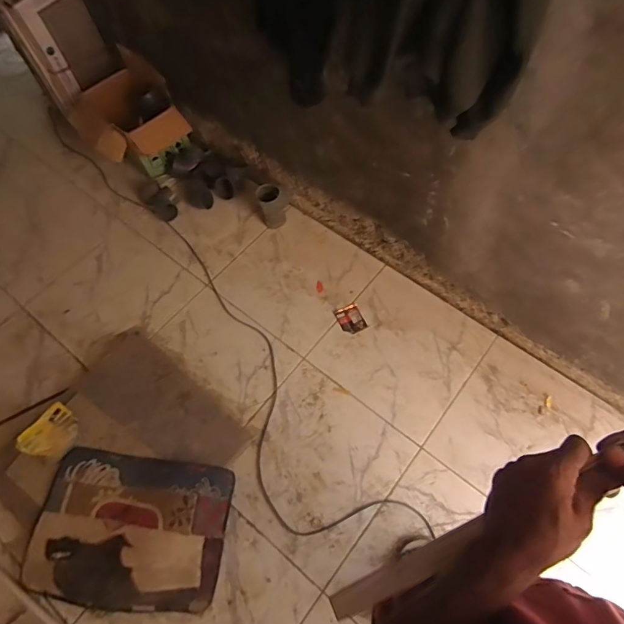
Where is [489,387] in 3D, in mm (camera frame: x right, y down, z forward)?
(622, 264, 1422)

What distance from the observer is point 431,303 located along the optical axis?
62.53 inches

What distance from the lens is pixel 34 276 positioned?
186.2 centimetres

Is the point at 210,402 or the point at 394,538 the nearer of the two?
the point at 394,538

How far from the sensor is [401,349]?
1.522 meters

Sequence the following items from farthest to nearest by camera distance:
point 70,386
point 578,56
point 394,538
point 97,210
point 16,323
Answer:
point 97,210, point 16,323, point 70,386, point 394,538, point 578,56

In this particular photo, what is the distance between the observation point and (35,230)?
6.523 feet

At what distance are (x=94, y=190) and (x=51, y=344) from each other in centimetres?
75.6

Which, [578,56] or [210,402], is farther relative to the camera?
[210,402]

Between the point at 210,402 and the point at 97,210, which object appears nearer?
the point at 210,402

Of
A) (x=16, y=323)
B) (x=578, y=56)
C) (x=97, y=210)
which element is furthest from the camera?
(x=97, y=210)

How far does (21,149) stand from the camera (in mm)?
2208

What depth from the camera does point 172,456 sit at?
4.546 feet

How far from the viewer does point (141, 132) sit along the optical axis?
5.996ft

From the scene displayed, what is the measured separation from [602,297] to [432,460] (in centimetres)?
70.1

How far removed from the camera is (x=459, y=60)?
2.453 feet

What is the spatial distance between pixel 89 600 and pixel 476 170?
60.02 inches

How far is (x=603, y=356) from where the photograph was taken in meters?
1.170

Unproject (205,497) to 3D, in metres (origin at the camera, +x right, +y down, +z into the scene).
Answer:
(-0.303, 0.541, 1.258)

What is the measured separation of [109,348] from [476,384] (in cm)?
133.7

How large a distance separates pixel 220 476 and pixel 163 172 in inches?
52.94

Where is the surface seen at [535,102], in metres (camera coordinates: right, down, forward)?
(0.439, -0.409, 0.798)

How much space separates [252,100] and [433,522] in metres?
1.491
